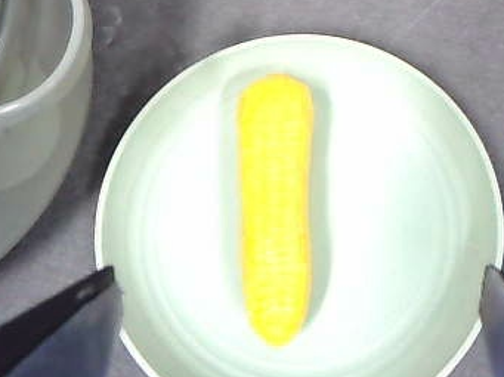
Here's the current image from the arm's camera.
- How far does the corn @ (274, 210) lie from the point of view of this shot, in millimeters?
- roughly 316 mm
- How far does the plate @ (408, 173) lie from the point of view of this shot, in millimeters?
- roughly 353 mm
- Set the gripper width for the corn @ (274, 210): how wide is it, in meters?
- roughly 0.034 m
